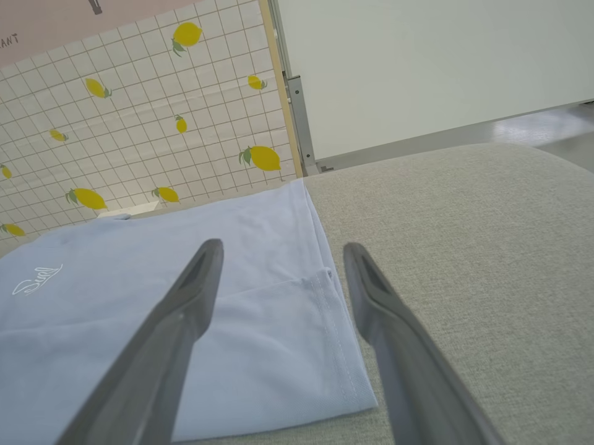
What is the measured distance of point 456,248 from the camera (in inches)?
10.47

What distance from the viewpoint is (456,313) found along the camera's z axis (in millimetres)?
217

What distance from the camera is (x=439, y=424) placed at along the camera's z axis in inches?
2.22

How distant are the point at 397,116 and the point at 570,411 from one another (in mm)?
1033

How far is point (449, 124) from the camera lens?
1.104 metres

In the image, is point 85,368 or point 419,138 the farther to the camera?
point 419,138

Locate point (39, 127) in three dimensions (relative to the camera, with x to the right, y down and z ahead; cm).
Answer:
(-73.6, -27.5, 80.1)

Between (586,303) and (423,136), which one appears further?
(423,136)

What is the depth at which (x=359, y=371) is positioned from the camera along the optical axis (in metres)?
0.192

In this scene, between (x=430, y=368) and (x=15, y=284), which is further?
(x=15, y=284)

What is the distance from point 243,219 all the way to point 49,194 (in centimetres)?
94.2

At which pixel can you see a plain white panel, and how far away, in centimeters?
(464, 62), 98.5 centimeters

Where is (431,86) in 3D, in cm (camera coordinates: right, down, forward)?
(43.6, -44.1, 101.9)

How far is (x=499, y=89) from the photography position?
3.434 ft

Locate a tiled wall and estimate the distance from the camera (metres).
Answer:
[122,124], 0.824 metres

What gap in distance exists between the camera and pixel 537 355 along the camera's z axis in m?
0.189

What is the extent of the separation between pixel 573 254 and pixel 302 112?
2.742 feet

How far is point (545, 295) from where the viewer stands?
0.718ft

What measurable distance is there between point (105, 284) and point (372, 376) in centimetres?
27.2
